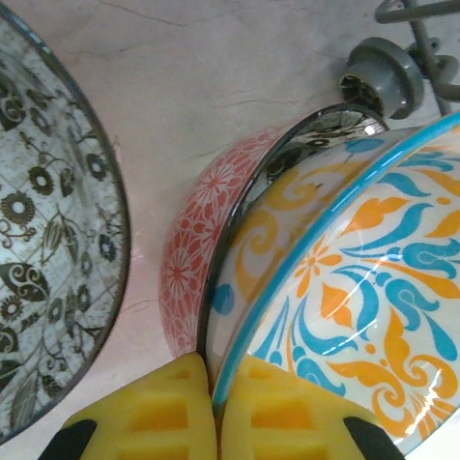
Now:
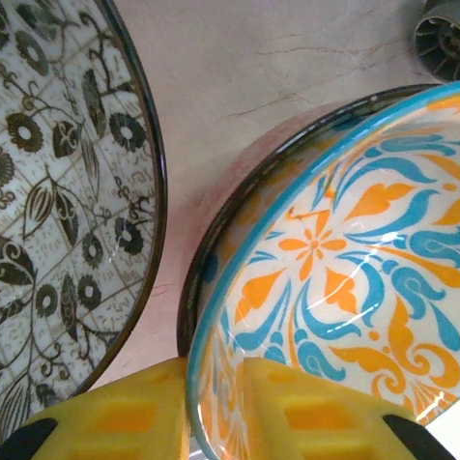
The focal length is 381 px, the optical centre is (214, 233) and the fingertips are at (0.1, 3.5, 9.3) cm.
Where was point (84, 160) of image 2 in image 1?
[79, 195]
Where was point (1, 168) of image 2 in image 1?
[26, 209]
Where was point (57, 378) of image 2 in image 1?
[58, 370]
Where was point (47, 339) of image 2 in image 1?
[53, 340]
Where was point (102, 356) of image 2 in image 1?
[91, 348]
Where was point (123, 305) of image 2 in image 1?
[105, 305]
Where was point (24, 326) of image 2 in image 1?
[38, 332]
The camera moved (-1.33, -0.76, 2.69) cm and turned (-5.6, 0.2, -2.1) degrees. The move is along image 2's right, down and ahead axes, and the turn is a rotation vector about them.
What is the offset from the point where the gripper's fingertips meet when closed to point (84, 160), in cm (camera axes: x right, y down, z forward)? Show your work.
Match in image 1: (79, 195)
Lens distortion: small
With the camera's turn undone = (79, 195) rotated by (5.6, -0.2, 2.1) degrees = (78, 152)
Disparity in y = 152 - 160 = -8 px, too small to triangulate
Depth by eye ≈ 7.7 cm
Right of the camera = (x - centre x) × depth / focal length = (84 - 214) × 7.7 / 381 = -2.6 cm
Down from the camera = (y - centre y) × depth / focal length = (160 - 233) × 7.7 / 381 = -1.5 cm
Offset = (right, down, depth) - fingertips = (-2.6, -1.5, 7.7) - (0.1, 3.5, 9.3) = (-2.7, -5.0, -1.6) cm
If I closed now, would that point be between the fingertips? no
